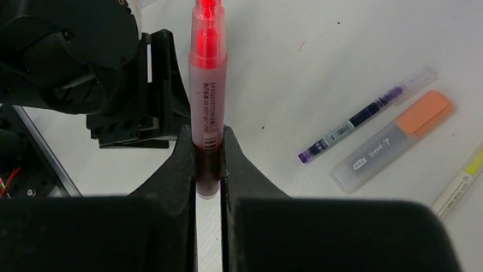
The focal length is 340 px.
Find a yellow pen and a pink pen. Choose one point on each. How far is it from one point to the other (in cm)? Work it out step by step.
Yellow pen: pixel (477, 162), depth ~ 26.3 cm
Pink pen: pixel (209, 53), depth ~ 8.7 cm
Offset across the image ~ 22.1 cm
Depth offset = 26.3 - 8.7 = 17.6 cm
Distance = sqrt(offset across the image**2 + depth offset**2) = sqrt(22.1**2 + 17.6**2) = 28.3 cm
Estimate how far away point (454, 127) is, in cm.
27.8
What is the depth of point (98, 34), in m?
0.184
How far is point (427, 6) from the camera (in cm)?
32.2
